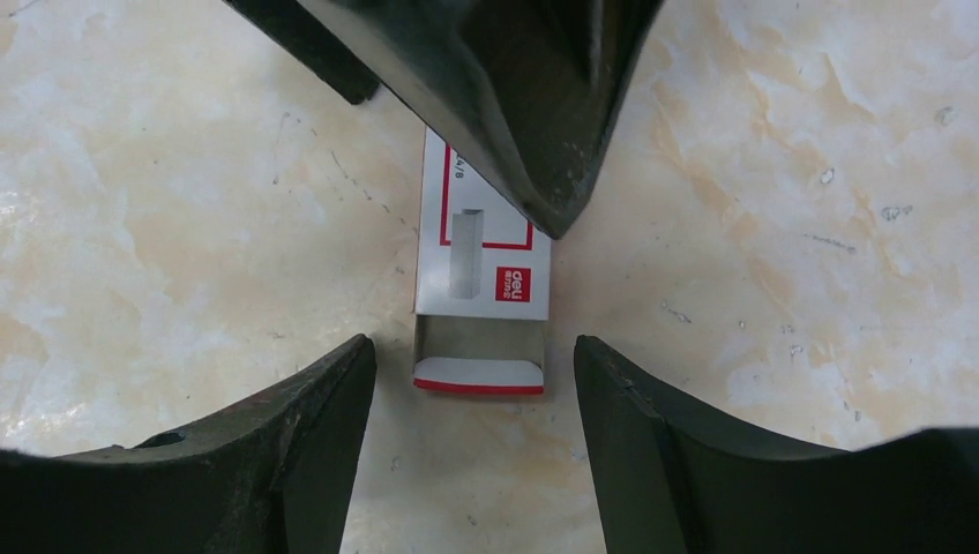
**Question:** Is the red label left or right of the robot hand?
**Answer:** right

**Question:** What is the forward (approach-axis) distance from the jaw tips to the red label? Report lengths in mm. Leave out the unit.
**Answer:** 14

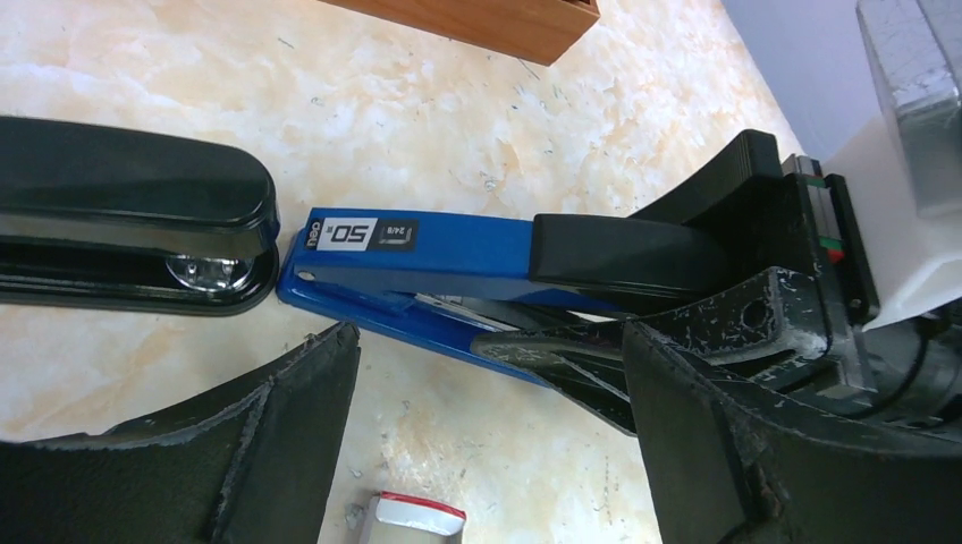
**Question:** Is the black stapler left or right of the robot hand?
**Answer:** left

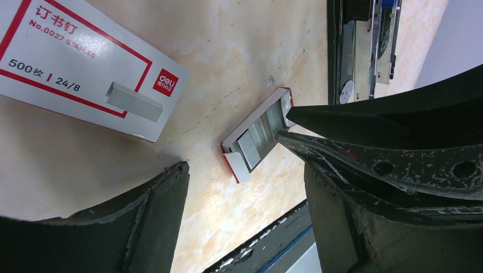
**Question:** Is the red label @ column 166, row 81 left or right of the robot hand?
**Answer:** left

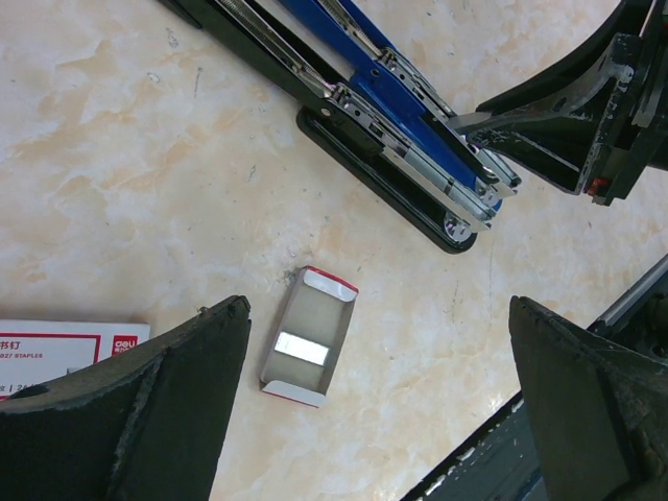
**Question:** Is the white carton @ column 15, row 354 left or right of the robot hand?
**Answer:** left

